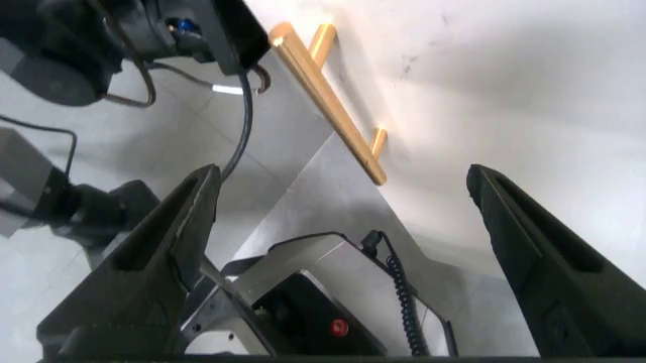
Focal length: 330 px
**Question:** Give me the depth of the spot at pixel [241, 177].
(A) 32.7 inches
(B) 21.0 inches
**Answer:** A

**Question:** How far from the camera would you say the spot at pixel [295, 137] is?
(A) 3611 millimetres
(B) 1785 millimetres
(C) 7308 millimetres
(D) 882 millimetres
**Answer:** D

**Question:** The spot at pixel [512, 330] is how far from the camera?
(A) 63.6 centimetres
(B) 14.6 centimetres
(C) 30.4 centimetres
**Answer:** A

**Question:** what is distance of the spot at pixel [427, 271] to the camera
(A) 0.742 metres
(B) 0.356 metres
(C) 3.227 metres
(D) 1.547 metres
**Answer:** A

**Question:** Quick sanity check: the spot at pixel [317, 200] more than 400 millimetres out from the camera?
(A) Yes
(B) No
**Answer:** A

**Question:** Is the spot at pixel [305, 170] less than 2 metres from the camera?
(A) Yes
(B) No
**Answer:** A

